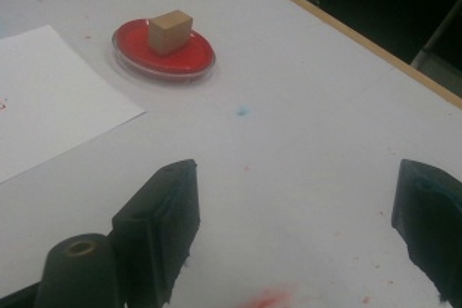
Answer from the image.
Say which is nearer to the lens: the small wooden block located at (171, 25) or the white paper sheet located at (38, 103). the white paper sheet
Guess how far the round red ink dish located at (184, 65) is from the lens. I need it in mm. 248 mm
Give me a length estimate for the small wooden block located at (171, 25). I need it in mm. 37 mm
